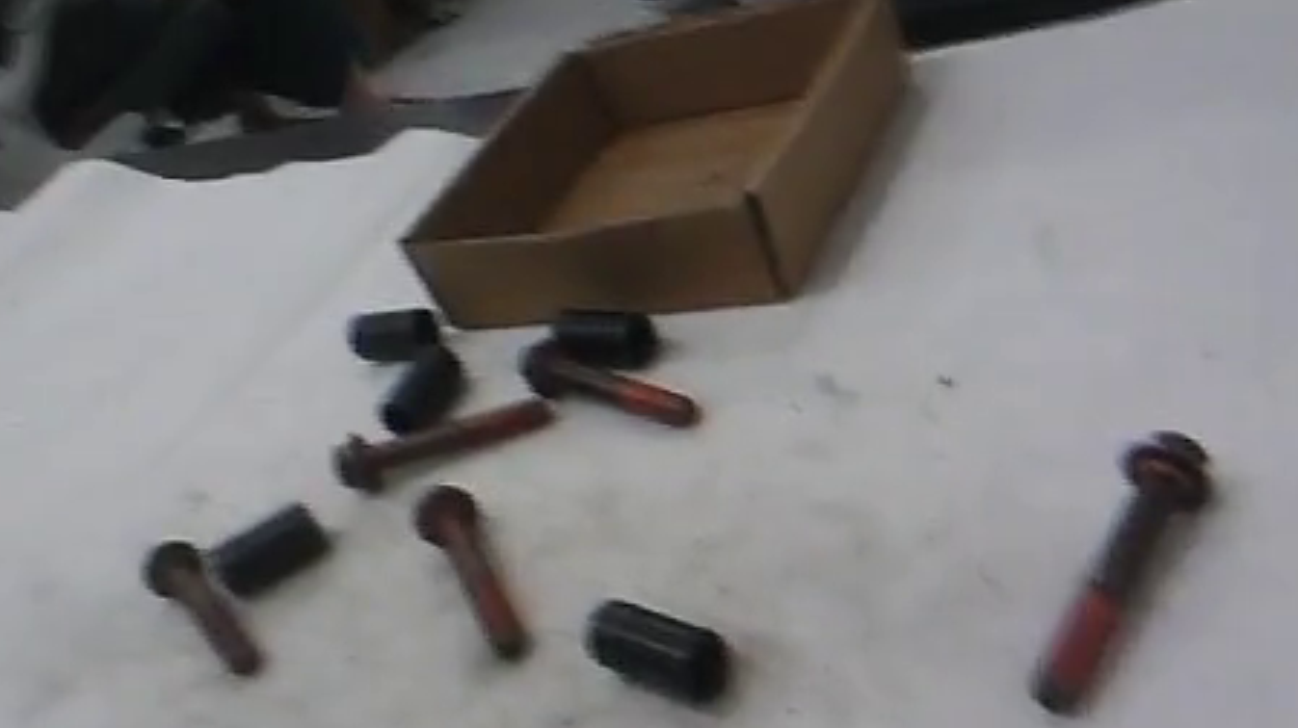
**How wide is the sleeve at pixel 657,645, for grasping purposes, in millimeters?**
roughly 18 millimeters

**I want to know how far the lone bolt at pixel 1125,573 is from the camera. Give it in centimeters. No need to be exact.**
32 centimeters, roughly.

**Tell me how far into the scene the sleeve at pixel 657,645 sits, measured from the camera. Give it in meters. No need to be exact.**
Roughly 0.35 meters from the viewpoint.

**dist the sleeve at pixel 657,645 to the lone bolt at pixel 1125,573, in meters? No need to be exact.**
That's roughly 0.11 meters.

